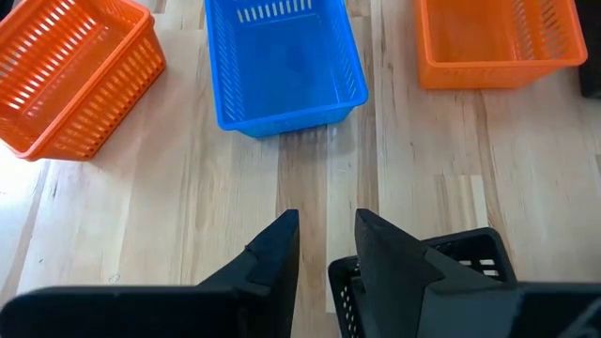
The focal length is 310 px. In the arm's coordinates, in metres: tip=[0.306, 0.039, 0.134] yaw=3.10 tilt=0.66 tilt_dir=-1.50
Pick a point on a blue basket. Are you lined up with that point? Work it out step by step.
Blue basket: at (288, 80)
Where the gripper would land if lowered vertically: (331, 249)
Gap right in the image: about -0.038 m
Gap up in the image: about 0.163 m
Image right, in the arm's axes = (cos(yaw), sin(yaw)) = (cos(3.10), sin(3.10)) = (-0.999, 0.042)
Image up, in the arm's axes = (-sin(yaw), cos(yaw)) = (-0.042, -0.999)
Move = gap right * image right + gap up * image up = -0.038 * (-0.999, 0.042) + 0.163 * (-0.042, -0.999) = (0.031, -0.164) m
New position = tip + move = (0.306, 0.039) + (0.031, -0.164) = (0.337, -0.125) m
Distance to move = sqrt(0.031^2 + (-0.164)^2) = 0.167 m
Lined up (within 0.02 m)? 0.167 >= 0.02, so no
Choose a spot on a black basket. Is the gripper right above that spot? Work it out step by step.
Black basket: at (474, 247)
Where the gripper would land if lowered vertically: (331, 249)
Gap right in the image: about 0.097 m
Gap up in the image: about -0.002 m
Image right, in the arm's axes = (cos(yaw), sin(yaw)) = (cos(3.10), sin(3.10)) = (-0.999, 0.042)
Image up, in the arm's axes = (-sin(yaw), cos(yaw)) = (-0.042, -0.999)
Move = gap right * image right + gap up * image up = 0.097 * (-0.999, 0.042) + (-0.002) * (-0.042, -0.999) = (-0.097, 0.006) m
New position = tip + move = (0.306, 0.039) + (-0.097, 0.006) = (0.209, 0.045) m
Distance to move = sqrt((-0.097)^2 + 0.006^2) = 0.097 m
Lined up (within 0.02 m)? 0.097 >= 0.02, so no
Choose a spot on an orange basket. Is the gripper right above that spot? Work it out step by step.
Orange basket: at (82, 57)
Where the gripper would land if lowered vertically: (331, 249)
Gap right in the image: about -0.261 m
Gap up in the image: about 0.199 m
Image right, in the arm's axes = (cos(yaw), sin(yaw)) = (cos(3.10), sin(3.10)) = (-0.999, 0.042)
Image up, in the arm's axes = (-sin(yaw), cos(yaw)) = (-0.042, -0.999)
Move = gap right * image right + gap up * image up = -0.261 * (-0.999, 0.042) + 0.199 * (-0.042, -0.999) = (0.252, -0.210) m
New position = tip + move = (0.306, 0.039) + (0.252, -0.210) = (0.558, -0.171) m
Distance to move = sqrt(0.252^2 + (-0.210)^2) = 0.328 m
Lined up (within 0.02 m)? 0.328 >= 0.02, so no
